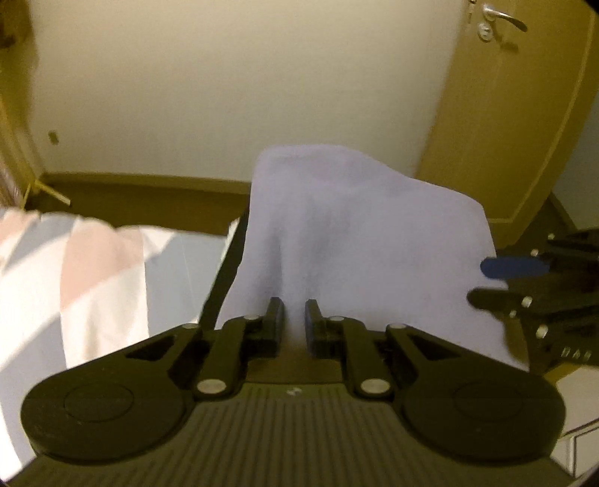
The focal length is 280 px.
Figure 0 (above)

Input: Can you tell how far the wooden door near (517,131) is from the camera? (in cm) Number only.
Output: 71.3
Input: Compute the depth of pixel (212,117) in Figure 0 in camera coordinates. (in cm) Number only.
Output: 106.4
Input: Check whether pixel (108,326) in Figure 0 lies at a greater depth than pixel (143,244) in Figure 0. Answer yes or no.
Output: No
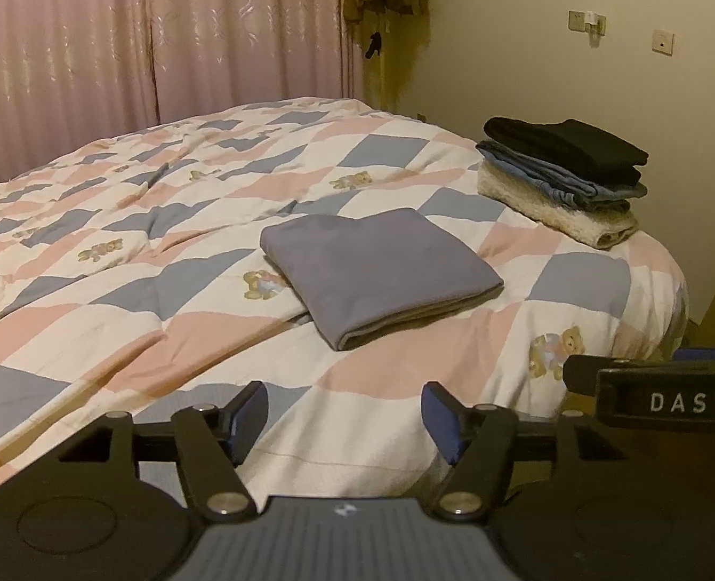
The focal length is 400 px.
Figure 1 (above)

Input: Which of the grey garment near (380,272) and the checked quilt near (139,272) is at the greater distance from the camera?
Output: checked quilt
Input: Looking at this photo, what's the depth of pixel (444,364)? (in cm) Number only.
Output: 34.7
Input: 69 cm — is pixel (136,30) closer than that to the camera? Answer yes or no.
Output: No
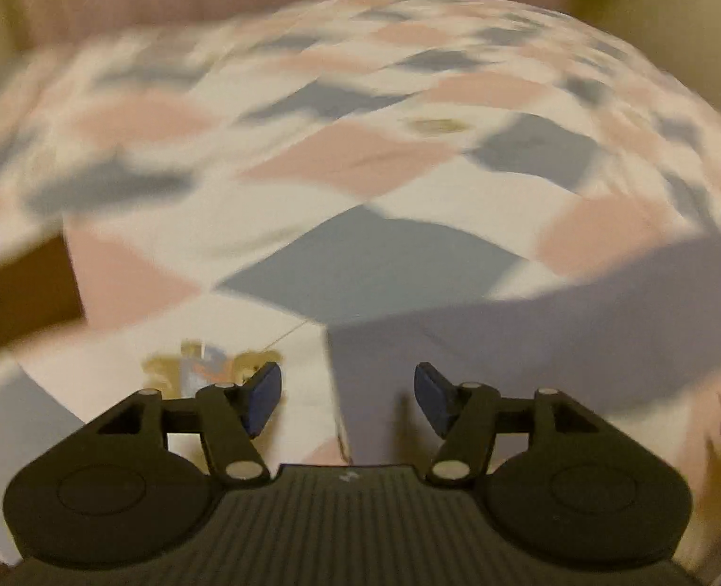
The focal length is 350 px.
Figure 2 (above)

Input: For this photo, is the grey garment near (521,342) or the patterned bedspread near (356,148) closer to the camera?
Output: grey garment
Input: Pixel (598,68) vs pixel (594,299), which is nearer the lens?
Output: pixel (594,299)
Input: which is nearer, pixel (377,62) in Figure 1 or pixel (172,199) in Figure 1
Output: pixel (172,199) in Figure 1
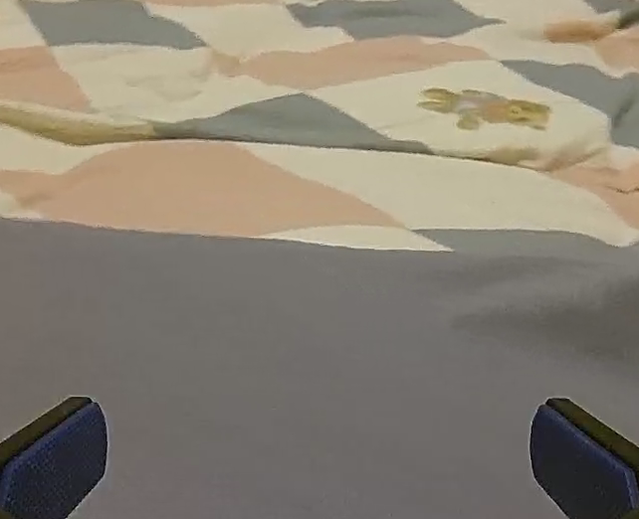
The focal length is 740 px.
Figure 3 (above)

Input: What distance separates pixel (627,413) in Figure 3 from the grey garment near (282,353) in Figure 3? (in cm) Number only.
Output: 11.7
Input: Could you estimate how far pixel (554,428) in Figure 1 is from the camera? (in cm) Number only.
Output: 8.4
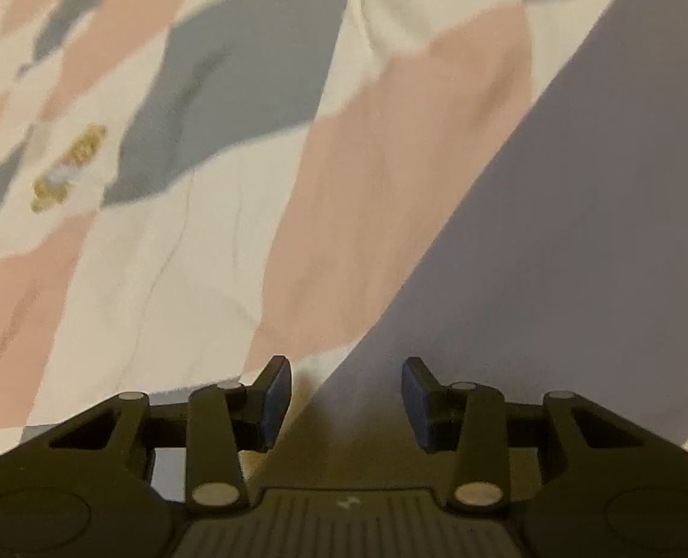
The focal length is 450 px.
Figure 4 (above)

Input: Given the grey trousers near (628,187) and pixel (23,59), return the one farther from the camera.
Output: pixel (23,59)
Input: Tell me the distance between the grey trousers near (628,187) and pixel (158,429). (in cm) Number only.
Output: 18.2
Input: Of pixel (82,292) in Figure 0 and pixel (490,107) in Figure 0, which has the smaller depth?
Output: pixel (82,292) in Figure 0
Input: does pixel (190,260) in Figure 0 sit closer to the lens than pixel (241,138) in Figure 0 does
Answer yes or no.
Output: Yes
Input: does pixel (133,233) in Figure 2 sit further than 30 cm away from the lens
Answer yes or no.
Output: No
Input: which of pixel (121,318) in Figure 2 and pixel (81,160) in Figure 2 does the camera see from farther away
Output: pixel (81,160) in Figure 2
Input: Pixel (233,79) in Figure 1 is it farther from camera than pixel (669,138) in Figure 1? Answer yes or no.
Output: Yes
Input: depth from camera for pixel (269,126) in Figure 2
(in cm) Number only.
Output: 33.3
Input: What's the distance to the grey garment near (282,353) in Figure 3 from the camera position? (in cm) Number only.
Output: 25.5
